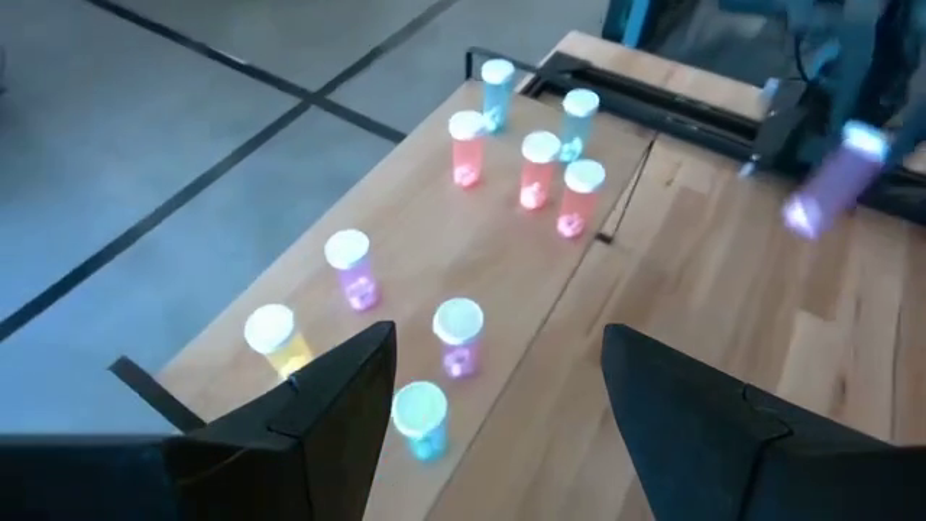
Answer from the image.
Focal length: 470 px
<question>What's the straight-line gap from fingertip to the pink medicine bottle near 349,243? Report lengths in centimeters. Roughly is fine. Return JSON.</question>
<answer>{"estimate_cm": 20}</answer>
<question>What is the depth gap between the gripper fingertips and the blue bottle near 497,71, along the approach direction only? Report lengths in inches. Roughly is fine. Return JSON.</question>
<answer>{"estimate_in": 13}</answer>
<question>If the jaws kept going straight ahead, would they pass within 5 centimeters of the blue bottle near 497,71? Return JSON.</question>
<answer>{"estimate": false}</answer>
